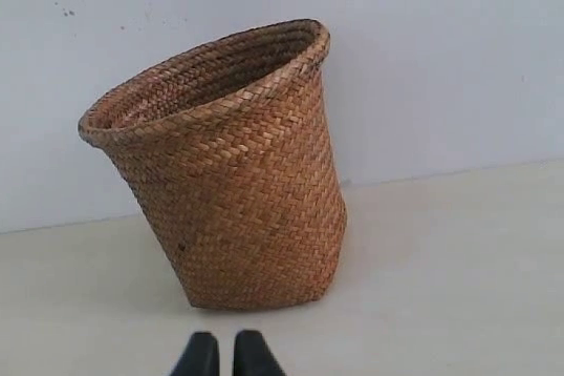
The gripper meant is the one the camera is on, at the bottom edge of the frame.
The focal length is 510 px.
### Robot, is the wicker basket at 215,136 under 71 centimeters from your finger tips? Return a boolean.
true

